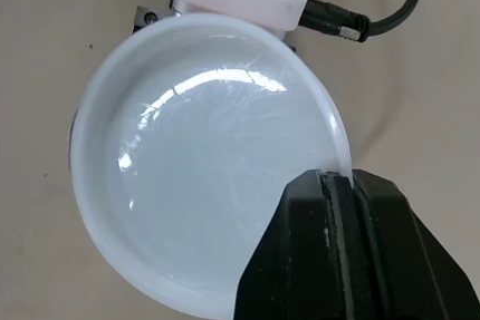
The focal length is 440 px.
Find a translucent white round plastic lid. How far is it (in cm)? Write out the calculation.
Pixel: (202, 116)
Edges: (109, 261), (285, 45)
Apparent size = √((285 − 109)² + (261 − 45)²) = 279 px
Physical size ≈ 7.0 cm
Depth = focal length × physical size ÷ apparent size = 440 × 7.0 ÷ 279 = 11.0 cm
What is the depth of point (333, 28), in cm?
17.6
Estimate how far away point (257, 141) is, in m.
0.115
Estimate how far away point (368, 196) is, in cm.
7.4
